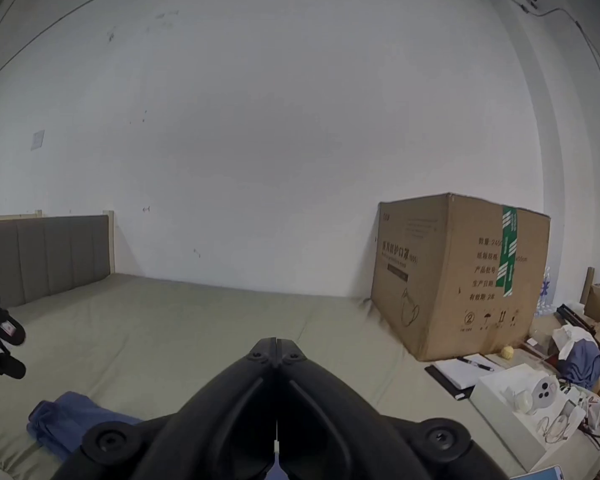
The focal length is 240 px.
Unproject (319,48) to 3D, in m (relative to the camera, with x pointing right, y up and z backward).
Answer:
(0.142, 1.096, -1.089)

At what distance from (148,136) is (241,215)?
75.6 cm

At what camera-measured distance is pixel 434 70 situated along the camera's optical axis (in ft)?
3.608

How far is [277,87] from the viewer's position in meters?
1.112

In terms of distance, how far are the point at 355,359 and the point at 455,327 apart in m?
0.322

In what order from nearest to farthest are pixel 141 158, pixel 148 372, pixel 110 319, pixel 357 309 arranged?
1. pixel 148 372
2. pixel 110 319
3. pixel 357 309
4. pixel 141 158

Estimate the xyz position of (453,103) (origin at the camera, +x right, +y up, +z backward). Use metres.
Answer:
(0.955, 0.814, -1.118)

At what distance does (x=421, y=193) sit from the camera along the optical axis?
3.835 feet

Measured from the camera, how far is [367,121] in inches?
44.71

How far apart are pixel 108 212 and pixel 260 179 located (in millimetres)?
949

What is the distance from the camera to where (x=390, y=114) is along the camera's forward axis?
113.1 cm

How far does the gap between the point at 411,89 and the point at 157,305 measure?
1691 millimetres

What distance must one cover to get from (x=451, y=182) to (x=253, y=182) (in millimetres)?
1090

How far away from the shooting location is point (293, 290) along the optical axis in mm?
1213

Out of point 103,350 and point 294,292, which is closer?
point 103,350

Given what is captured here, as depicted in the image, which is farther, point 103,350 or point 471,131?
point 471,131

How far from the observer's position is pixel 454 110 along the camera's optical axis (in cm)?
112.1

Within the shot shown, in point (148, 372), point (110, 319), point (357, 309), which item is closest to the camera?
point (148, 372)

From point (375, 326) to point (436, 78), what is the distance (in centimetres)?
144.4

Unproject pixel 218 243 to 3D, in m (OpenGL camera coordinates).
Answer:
(-0.418, -0.017, -1.185)

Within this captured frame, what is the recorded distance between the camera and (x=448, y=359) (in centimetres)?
60.5

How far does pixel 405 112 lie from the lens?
112.9 cm
